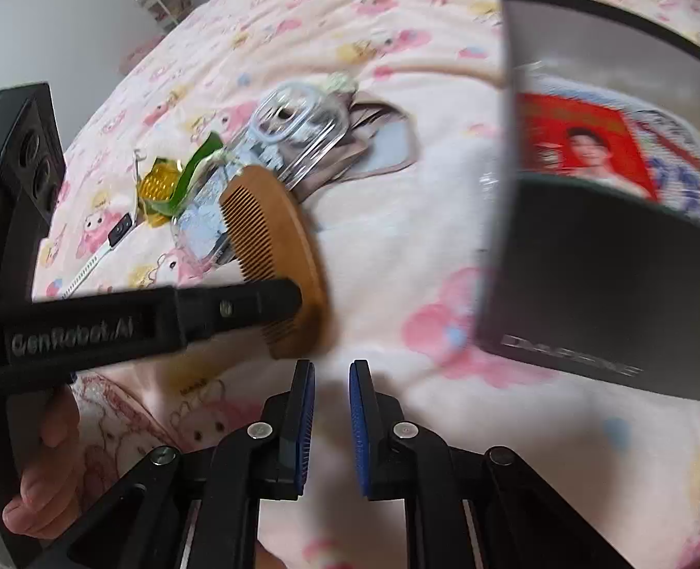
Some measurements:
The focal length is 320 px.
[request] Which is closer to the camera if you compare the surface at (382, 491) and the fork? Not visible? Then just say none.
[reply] none
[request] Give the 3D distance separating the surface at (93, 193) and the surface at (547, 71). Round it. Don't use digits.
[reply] fifty-four centimetres
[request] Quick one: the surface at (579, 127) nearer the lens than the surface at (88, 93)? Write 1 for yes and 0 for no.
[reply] 1
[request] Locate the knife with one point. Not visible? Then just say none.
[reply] none
